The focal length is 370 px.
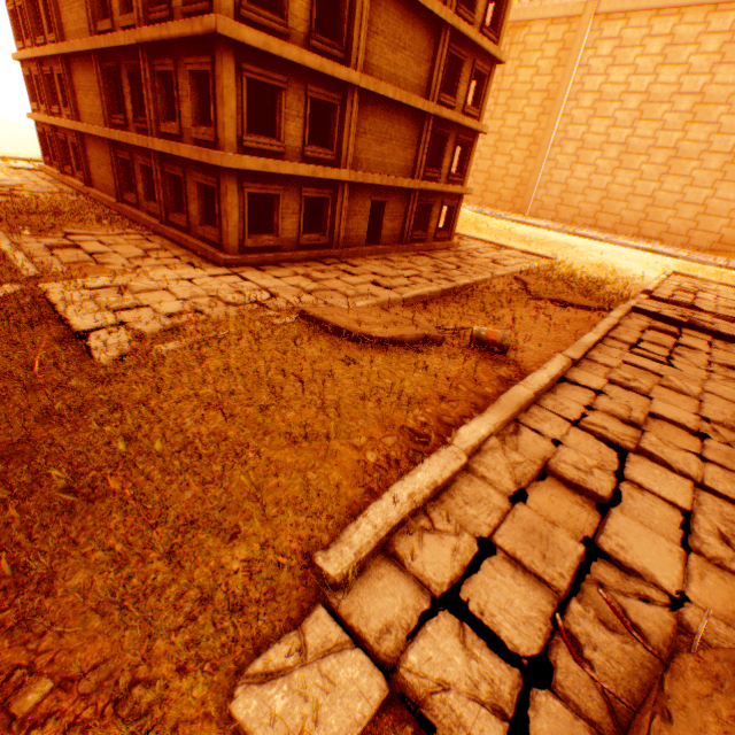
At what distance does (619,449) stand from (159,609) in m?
6.34

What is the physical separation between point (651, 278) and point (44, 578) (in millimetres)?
27846

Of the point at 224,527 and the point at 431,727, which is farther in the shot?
the point at 224,527

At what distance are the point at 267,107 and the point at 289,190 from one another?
6.38 metres

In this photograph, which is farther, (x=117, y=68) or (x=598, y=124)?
(x=598, y=124)

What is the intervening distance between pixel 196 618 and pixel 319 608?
98 centimetres

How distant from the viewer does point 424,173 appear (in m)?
18.4

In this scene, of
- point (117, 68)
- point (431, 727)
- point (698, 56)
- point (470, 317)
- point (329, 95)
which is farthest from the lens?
point (698, 56)

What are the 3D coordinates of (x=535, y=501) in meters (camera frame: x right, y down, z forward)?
(2.08, 1.66, 4.55)

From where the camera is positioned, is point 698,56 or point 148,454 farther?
point 698,56

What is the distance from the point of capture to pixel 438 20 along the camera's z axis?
48.8 feet

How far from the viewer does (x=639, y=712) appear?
2.45 meters

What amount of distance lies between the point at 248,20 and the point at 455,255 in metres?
13.6

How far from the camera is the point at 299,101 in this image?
1236 centimetres

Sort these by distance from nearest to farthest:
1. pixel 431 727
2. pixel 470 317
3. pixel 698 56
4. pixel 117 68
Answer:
pixel 431 727 < pixel 470 317 < pixel 117 68 < pixel 698 56

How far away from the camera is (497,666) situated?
2.94 m

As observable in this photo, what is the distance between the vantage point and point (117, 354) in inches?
272

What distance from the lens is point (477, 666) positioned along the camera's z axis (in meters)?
2.90

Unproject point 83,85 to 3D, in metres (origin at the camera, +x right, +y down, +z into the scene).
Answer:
(-13.73, -13.62, 17.75)

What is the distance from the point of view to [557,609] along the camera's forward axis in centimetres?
341

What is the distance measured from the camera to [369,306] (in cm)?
1101

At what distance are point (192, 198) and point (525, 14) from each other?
1733 inches

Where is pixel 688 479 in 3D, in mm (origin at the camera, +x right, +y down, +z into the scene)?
(4678, 1632, 5355)
